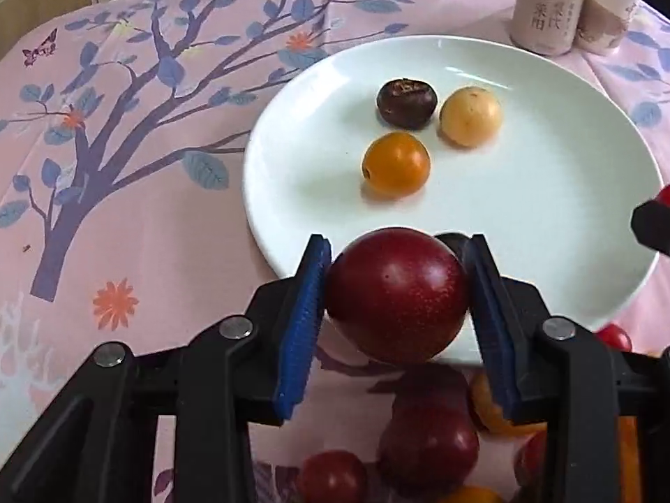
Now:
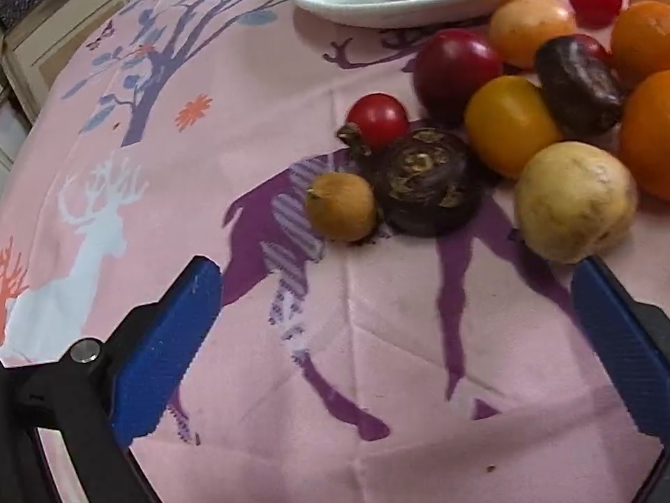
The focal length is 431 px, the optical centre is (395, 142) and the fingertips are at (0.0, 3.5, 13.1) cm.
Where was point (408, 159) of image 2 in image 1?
out of view
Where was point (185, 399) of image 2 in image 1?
out of view
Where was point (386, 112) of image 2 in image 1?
[345, 479]
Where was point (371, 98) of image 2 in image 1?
[332, 459]
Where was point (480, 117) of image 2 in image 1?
out of view
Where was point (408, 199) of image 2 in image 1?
out of view
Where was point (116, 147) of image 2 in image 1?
[25, 290]
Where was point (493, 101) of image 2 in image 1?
out of view
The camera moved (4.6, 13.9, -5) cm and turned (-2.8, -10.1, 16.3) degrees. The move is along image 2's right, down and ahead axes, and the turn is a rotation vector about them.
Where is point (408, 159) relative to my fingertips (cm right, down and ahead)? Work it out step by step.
Same point in image 1: out of view, so can't triangulate
Estimated depth ≈ 16.2 cm
Right of the camera = (x - centre x) · depth / focal length = (408 - 395) · 16.2 / 431 = 0.5 cm
Down from the camera = (y - centre y) · depth / focal length = (159 - 142) · 16.2 / 431 = 0.6 cm
Offset = (right, down, depth) - fingertips = (0.5, 0.6, 16.2) - (0.0, 3.5, 13.1) = (0.5, -2.9, 3.1) cm
Would the fingertips close on that exact spot? no
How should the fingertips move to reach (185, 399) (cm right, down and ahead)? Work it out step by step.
Same point in image 1: out of view, so can't triangulate
Estimated depth ≈ 13.6 cm
Right of the camera ≈ -8.5 cm
Down from the camera ≈ 10.4 cm
Offset = (right, down, depth) - fingertips = (-8.5, 10.4, 13.6) - (0.0, 3.5, 13.1) = (-8.5, 6.9, 0.5) cm
Would the fingertips close on that exact spot? no
